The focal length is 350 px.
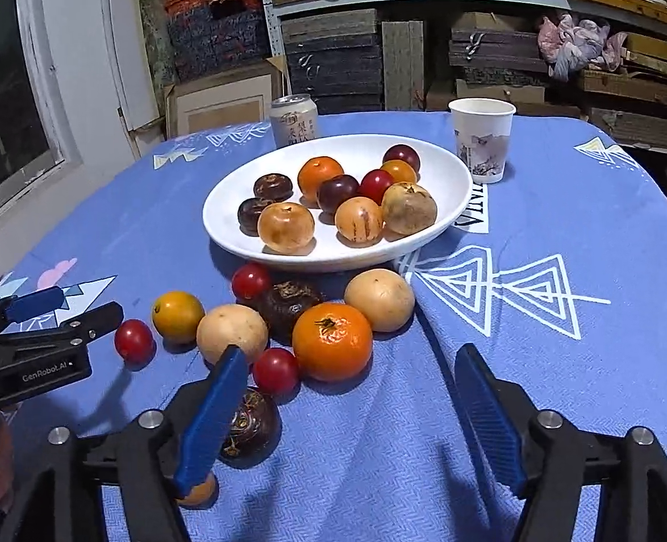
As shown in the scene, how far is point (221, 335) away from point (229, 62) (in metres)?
1.587

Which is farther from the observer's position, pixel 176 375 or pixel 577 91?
pixel 577 91

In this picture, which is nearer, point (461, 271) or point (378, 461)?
point (378, 461)

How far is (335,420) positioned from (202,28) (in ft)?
5.772

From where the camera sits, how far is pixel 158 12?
47.75 inches

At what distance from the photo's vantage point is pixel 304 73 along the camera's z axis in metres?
1.283

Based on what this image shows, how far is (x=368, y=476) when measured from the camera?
0.147m

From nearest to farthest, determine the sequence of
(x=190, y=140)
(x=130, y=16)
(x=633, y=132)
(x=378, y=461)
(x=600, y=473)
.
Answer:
(x=600, y=473), (x=378, y=461), (x=190, y=140), (x=633, y=132), (x=130, y=16)

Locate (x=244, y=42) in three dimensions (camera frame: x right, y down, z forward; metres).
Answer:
(-0.415, -1.009, 1.281)

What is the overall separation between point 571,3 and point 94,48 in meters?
1.895

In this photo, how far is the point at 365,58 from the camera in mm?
1180

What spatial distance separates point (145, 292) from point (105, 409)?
12.2 cm

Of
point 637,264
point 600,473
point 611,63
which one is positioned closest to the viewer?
point 600,473

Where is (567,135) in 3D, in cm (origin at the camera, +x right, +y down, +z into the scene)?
(36.1, -20.9, 42.4)

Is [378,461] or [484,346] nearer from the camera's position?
[378,461]

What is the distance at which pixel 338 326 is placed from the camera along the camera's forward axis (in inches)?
7.10

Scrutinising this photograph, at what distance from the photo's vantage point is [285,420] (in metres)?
0.179

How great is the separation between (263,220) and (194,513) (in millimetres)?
210

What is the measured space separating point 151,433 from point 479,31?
4.579 ft

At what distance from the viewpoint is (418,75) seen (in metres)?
1.178

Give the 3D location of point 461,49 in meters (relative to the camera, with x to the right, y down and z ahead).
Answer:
(0.460, -0.811, 1.031)

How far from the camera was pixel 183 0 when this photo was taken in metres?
1.204

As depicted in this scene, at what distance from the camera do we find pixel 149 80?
1332mm
